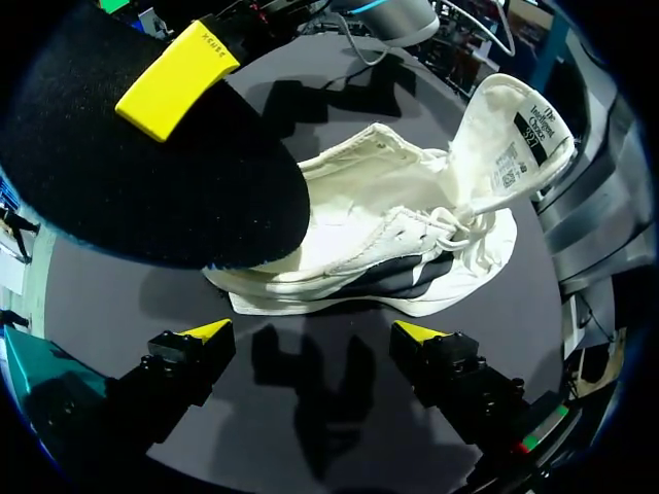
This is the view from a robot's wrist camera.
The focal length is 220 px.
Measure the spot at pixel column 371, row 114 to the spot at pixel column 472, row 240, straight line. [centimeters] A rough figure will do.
Straight line: 27 cm.
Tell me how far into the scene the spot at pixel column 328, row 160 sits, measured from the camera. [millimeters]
Maybe 121 mm.
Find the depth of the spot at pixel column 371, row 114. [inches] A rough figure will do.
11 in from the camera.
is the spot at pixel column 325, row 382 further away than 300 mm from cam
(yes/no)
no
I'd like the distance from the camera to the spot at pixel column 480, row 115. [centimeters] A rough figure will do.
I'd say 8 cm.
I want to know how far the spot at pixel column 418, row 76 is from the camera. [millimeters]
Around 380 mm.
